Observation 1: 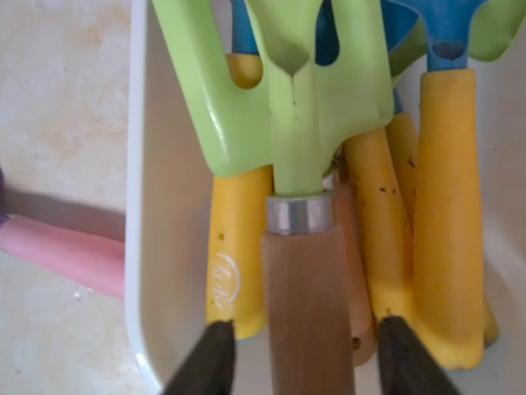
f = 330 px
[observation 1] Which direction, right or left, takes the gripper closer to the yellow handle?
right
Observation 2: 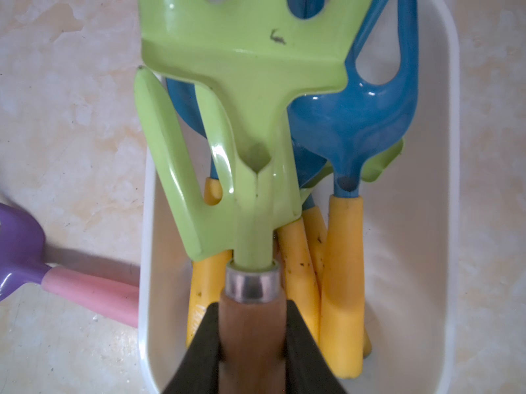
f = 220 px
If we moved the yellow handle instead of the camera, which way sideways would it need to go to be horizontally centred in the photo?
left
